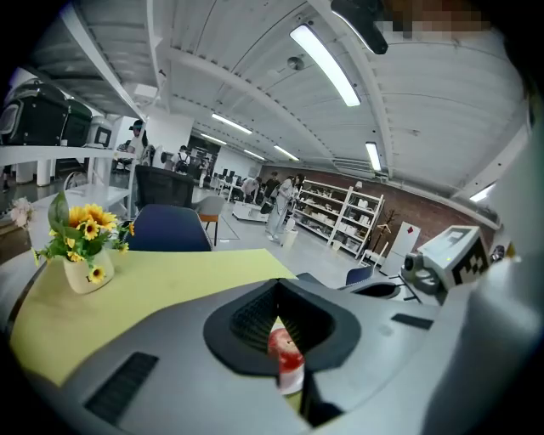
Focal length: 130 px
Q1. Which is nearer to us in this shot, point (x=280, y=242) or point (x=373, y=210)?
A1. Point (x=280, y=242) and point (x=373, y=210) differ in depth, and the closer of them is point (x=280, y=242).

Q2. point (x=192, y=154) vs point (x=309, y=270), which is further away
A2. Given point (x=192, y=154) and point (x=309, y=270), the farther one from the lens is point (x=192, y=154).

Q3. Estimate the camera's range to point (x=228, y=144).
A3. The distance from the camera to point (x=228, y=144) is 4.65 m.

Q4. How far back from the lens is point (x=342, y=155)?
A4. Point (x=342, y=155) lies at roughly 3.56 m from the camera.

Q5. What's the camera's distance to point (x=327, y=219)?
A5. The depth of point (x=327, y=219) is 4.09 m.

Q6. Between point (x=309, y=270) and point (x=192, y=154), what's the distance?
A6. The estimated distance from point (x=192, y=154) to point (x=309, y=270) is 5.89 m.

